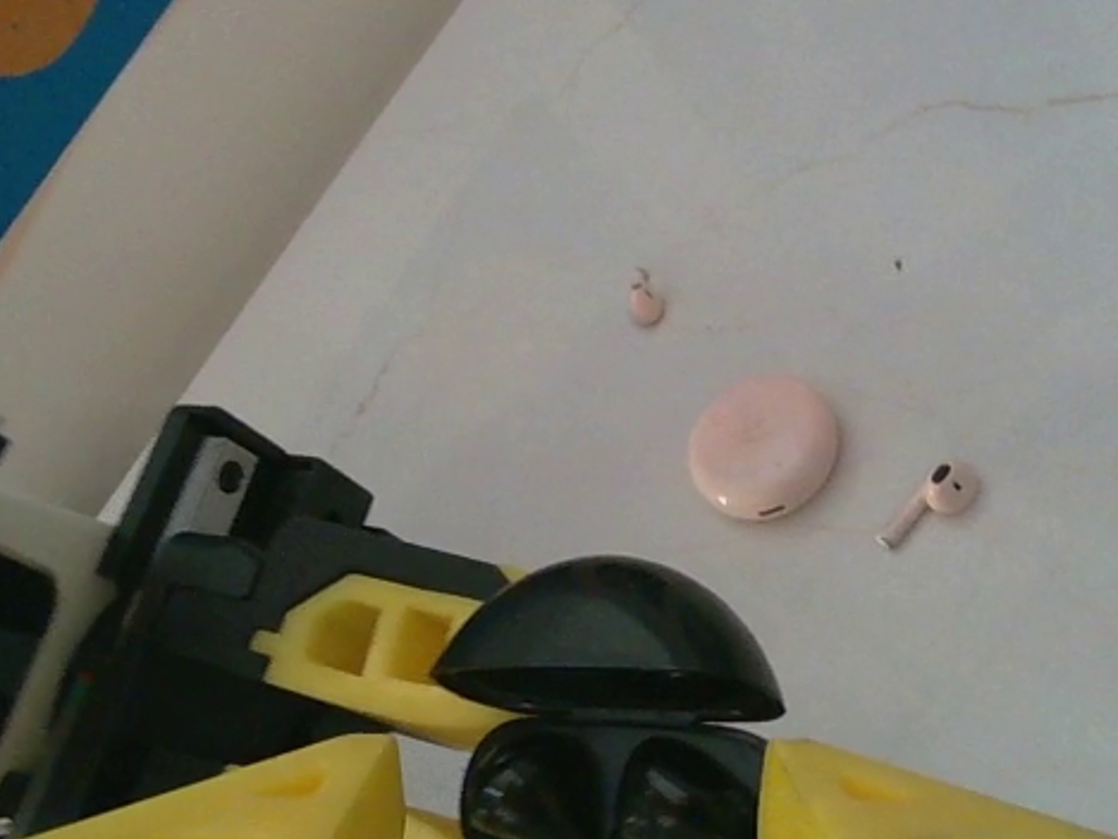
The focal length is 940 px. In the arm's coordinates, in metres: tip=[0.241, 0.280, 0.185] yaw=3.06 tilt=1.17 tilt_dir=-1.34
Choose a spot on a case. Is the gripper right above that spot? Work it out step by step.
Case: pixel (612, 792)
Spot straight below the gripper: (683, 821)
Offset right in the picture ≈ -0.008 m
Offset up in the picture ≈ 0.004 m
Picture right, in the arm's axes = (cos(yaw), sin(yaw)) = (cos(3.06), sin(3.06)) = (-0.997, 0.082)
Picture up, in the arm's axes = (-sin(yaw), cos(yaw)) = (-0.082, -0.997)
Move = offset right × picture right + offset up × picture up = -0.008 × (-0.997, 0.082) + 0.004 × (-0.082, -0.997) = (0.008, -0.005) m
Goal = tip + move = (0.241, 0.280) + (0.008, -0.005) = (0.249, 0.275) m
Distance to move = √(0.008² + (-0.005)²) = 0.009 m
Lined up (within 0.02 m)? 0.009 < 0.02, so yes
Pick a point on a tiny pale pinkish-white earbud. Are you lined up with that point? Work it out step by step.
Tiny pale pinkish-white earbud: pixel (951, 484)
Spot straight below the gripper: (683, 821)
Offset right in the picture ≈ 0.012 m
Offset up in the picture ≈ 0.112 m
Picture right, in the arm's axes = (cos(yaw), sin(yaw)) = (cos(3.06), sin(3.06)) = (-0.997, 0.082)
Picture up, in the arm's axes = (-sin(yaw), cos(yaw)) = (-0.082, -0.997)
Move = offset right × picture right + offset up × picture up = 0.012 × (-0.997, 0.082) + 0.112 × (-0.082, -0.997) = (-0.021, -0.111) m
Goal = tip + move = (0.241, 0.280) + (-0.021, -0.111) = (0.220, 0.169) m
Distance to move = √((-0.021)² + (-0.111)²) = 0.113 m
Lined up (within 0.02 m)? 0.113 ≥ 0.02, so no
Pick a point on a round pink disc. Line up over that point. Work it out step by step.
Round pink disc: pixel (768, 441)
Spot straight below the gripper: (683, 821)
Offset right in the picture ≈ -0.037 m (as if seen from straight overhead; perspective puts the point's pixel right of the landing spot)
Offset up in the picture ≈ 0.142 m
Picture right, in the arm's axes = (cos(yaw), sin(yaw)) = (cos(3.06), sin(3.06)) = (-0.997, 0.082)
Picture up, in the arm's axes = (-sin(yaw), cos(yaw)) = (-0.082, -0.997)
Move = offset right × picture right + offset up × picture up = -0.037 × (-0.997, 0.082) + 0.142 × (-0.082, -0.997) = (0.025, -0.145) m
Goal = tip + move = (0.241, 0.280) + (0.025, -0.145) = (0.266, 0.135) m
Distance to move = √(0.025² + (-0.145)²) = 0.147 m
Lined up already (within 0.02 m)? 0.147 ≥ 0.02, so no
